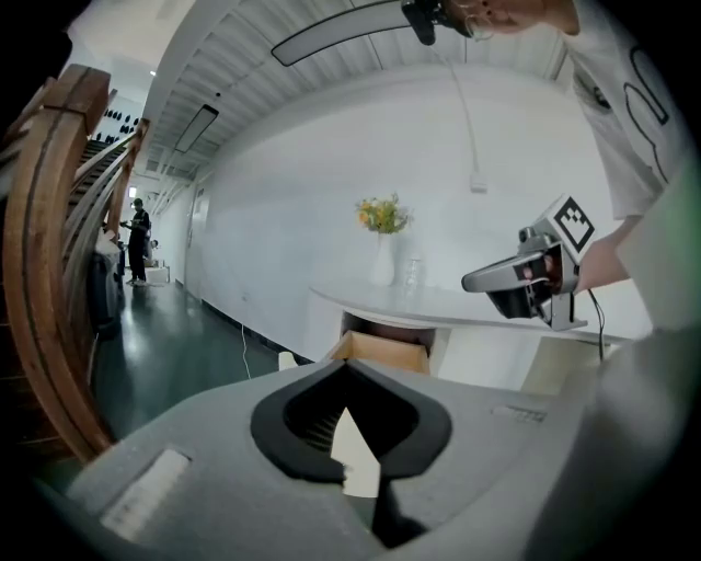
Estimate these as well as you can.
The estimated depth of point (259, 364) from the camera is 1.10 m.
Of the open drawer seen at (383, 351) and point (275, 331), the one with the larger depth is point (275, 331).
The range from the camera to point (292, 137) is 1.22 m.
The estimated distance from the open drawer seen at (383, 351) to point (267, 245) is 1.27 m.
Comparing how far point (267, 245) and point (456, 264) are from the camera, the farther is point (267, 245).
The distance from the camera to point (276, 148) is 1.31 m.
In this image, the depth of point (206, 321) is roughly 1.55 m.
